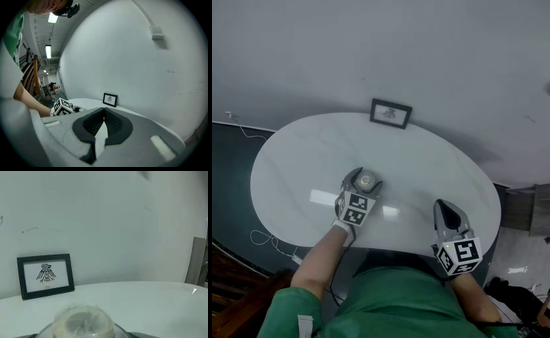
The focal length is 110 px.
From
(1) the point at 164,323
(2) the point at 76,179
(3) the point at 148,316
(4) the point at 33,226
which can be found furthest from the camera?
(2) the point at 76,179

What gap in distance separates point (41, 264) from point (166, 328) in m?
0.352

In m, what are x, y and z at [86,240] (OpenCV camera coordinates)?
(-0.058, -0.048, 0.384)

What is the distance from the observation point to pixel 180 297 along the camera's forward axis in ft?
1.204

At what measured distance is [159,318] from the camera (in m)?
0.249

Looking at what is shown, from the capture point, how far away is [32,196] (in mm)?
272

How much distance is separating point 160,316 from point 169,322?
28 millimetres

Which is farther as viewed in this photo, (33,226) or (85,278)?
(85,278)

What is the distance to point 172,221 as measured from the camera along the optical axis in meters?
0.743

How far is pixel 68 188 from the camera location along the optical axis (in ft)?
1.084

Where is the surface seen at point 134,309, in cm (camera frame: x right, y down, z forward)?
(8.3, 13.8, 27.7)

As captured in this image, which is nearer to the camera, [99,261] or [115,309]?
[115,309]

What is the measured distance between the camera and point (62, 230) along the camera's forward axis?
0.333 metres

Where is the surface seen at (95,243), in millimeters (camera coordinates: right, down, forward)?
(-27, -39, 408)

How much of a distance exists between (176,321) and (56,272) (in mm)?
347

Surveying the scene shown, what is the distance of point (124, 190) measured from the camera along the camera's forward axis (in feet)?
1.516

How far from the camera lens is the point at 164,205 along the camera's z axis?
66.3cm

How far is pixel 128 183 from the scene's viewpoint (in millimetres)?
474

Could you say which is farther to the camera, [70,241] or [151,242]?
[151,242]

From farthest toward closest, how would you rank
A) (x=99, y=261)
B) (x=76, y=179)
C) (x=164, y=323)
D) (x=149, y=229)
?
(x=149, y=229) → (x=99, y=261) → (x=76, y=179) → (x=164, y=323)

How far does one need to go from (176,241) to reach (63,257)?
32.21 inches

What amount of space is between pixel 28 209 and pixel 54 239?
111mm

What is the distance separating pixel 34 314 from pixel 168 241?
0.812m
